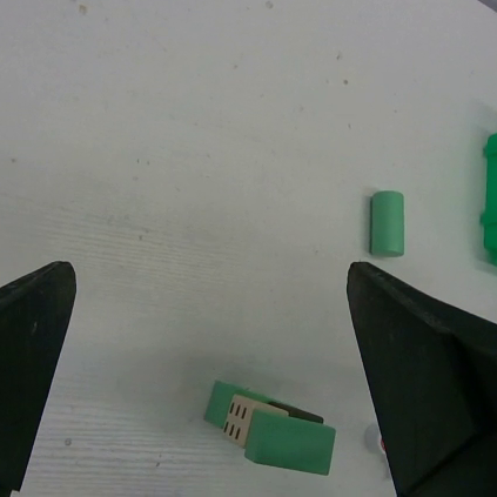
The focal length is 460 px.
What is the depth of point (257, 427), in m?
0.282
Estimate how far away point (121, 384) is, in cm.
31.1
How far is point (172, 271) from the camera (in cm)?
34.2
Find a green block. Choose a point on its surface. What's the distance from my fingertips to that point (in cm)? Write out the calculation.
Where the fingertips would meet: at (206, 294), depth ≈ 14.8 cm
Green block: at (288, 443), depth ≈ 28.3 cm
Forward = object depth - fingertip depth = 28.3 - 14.8 = 13.5 cm
Right of the fingertips ≈ 4.3 cm
Down from the fingertips ≈ 11.5 cm
Distance = √(forward² + right² + down²) = √(13.5² + 4.3² + 11.5²) = 18.2 cm
